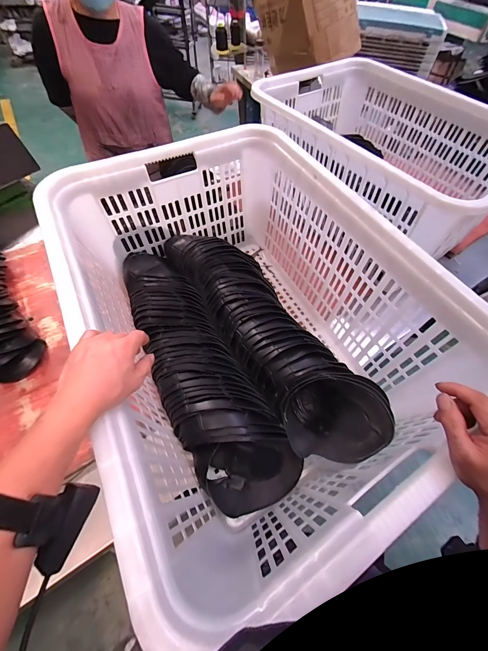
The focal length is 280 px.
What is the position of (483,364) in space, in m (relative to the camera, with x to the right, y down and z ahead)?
(0.406, 0.061, 0.461)

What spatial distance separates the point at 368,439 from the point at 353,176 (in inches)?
25.85

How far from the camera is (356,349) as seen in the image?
760mm

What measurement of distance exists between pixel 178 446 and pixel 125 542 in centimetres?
31.0

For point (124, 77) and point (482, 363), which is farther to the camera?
point (124, 77)

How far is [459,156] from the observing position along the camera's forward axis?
3.029ft

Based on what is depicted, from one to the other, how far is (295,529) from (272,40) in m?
2.457

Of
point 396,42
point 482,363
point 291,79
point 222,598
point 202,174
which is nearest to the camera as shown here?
point 222,598

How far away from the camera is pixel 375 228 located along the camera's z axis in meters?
0.514

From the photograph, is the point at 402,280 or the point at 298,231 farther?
the point at 298,231

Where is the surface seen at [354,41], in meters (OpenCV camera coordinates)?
(0.642, -1.654, 1.396)

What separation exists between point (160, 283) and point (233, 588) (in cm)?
62.4

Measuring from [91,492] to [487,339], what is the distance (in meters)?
0.589

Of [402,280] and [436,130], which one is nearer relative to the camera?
[402,280]

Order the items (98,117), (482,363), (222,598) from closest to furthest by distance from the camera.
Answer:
(222,598) < (482,363) < (98,117)

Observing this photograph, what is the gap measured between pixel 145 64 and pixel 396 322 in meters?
1.255

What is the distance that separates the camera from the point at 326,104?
106.6 centimetres

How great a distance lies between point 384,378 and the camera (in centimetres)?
71.0

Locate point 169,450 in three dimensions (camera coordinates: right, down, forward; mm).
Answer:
(-131, 217, 553)

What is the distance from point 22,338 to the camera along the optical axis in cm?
78.8

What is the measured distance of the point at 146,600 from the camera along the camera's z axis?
0.965 ft

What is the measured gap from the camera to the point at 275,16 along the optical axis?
1.470 metres

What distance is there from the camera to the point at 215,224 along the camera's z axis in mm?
880
